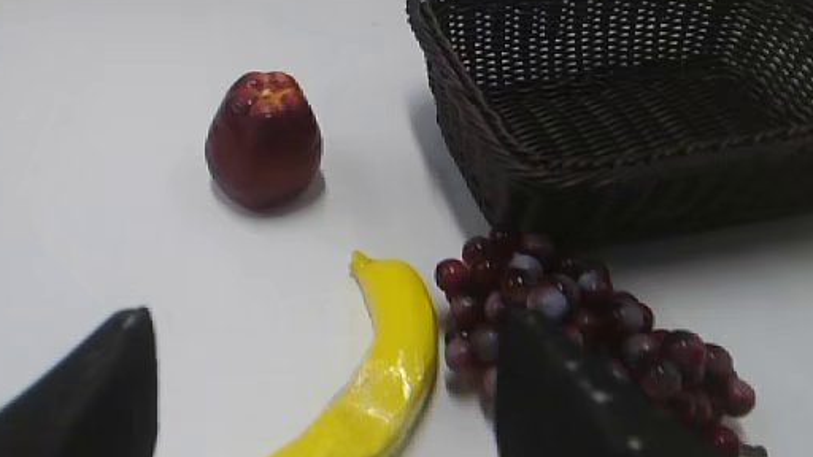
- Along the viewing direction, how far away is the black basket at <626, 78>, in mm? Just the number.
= 576
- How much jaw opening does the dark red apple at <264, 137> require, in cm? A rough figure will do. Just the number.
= 7
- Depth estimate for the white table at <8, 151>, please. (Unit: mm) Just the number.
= 529
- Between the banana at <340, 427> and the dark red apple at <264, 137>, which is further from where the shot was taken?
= dark red apple
